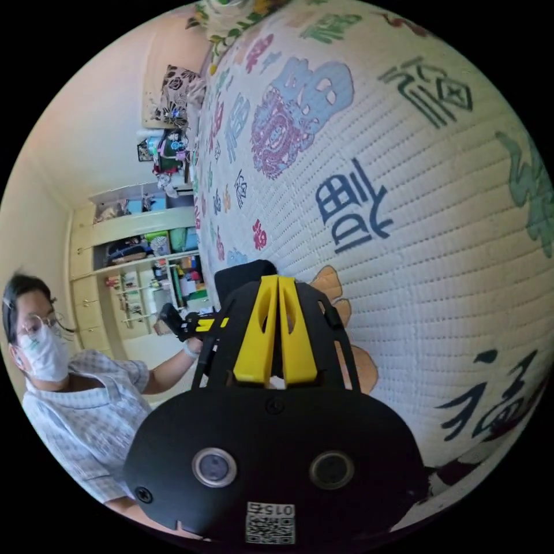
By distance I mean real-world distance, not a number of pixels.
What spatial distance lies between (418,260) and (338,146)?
0.113m

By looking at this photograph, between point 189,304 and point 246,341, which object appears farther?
point 189,304

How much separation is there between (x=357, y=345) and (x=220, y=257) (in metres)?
0.478

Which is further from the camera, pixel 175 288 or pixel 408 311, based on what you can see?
pixel 175 288

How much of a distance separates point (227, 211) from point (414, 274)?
15.49 inches

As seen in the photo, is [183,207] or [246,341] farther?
[183,207]

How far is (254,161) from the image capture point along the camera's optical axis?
0.710 feet

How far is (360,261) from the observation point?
4.74 inches

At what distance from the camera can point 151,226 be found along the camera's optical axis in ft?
7.001

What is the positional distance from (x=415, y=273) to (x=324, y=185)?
10.6 centimetres

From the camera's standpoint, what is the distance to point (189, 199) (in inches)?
98.27

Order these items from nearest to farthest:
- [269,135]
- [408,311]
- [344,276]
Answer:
[408,311] → [344,276] → [269,135]

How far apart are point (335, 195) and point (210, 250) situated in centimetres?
63.7

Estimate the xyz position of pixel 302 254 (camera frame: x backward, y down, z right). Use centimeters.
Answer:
(-17.7, -2.9, 3.0)

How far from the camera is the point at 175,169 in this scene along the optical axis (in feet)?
5.178

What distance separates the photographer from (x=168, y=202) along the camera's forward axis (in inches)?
91.60

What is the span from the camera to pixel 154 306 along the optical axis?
2555mm

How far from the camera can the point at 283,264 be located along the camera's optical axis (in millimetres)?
213

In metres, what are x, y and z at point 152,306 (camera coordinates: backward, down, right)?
(-2.534, 0.471, -2.321)

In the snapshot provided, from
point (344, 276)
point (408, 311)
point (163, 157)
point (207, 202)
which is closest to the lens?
point (408, 311)

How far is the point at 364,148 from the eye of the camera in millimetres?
89

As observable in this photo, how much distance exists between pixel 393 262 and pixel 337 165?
92mm

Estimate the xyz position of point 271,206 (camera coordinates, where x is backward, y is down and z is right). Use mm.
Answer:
(-208, -101, -5)
